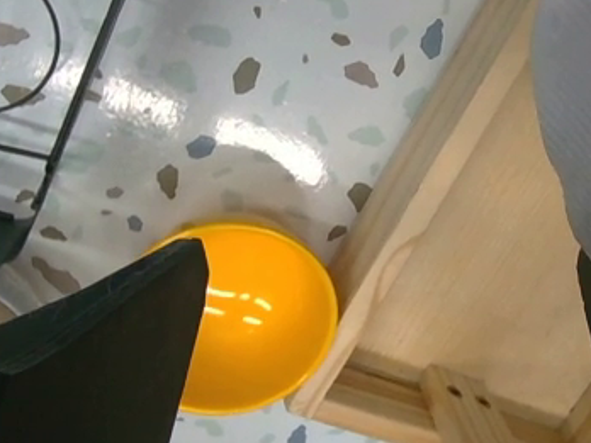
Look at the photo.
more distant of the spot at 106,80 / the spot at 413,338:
The spot at 413,338.
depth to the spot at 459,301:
42 cm.
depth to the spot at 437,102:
35 cm.
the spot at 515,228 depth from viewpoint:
40 cm.
